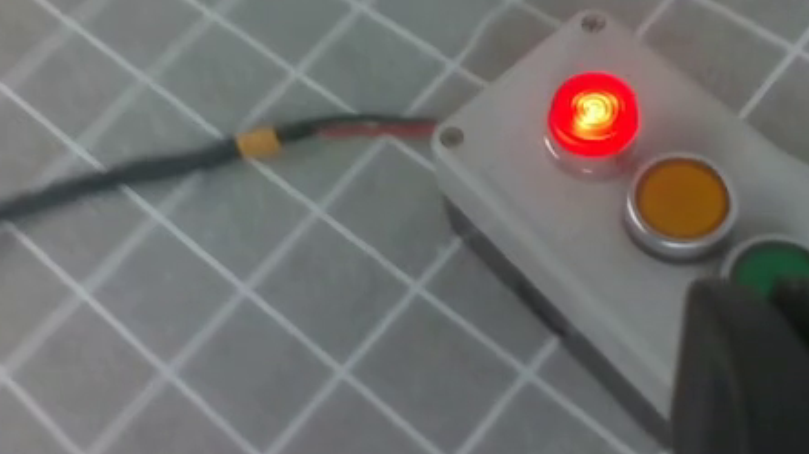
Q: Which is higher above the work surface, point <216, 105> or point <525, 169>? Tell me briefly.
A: Point <525, 169> is higher.
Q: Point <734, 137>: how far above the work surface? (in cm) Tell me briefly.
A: Its height is 6.5 cm.
